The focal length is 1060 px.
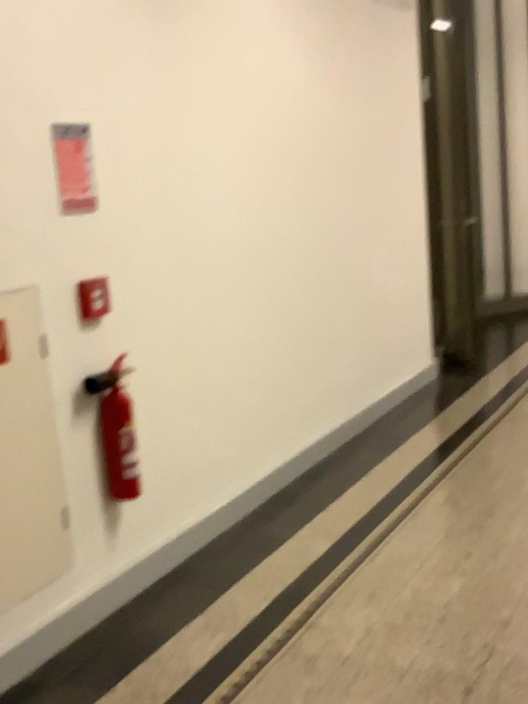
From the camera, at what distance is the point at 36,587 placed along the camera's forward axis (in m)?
3.45

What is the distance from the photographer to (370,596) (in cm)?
367

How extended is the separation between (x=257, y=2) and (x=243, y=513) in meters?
2.33

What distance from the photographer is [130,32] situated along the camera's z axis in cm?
399

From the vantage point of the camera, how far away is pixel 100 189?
3804 millimetres

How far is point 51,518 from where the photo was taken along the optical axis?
3.53 m

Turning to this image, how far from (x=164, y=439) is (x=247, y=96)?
5.45 ft

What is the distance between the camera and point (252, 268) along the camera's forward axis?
4859 mm

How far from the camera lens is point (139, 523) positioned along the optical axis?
404 cm

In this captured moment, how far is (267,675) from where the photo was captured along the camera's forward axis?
3.13 metres

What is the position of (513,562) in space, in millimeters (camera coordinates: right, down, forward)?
(904, 767, 3894)

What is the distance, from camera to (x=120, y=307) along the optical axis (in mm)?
3935

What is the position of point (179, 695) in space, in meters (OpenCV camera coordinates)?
(-0.25, 1.00, 3.04)

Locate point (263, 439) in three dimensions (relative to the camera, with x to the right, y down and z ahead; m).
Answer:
(-0.01, 0.41, 4.93)
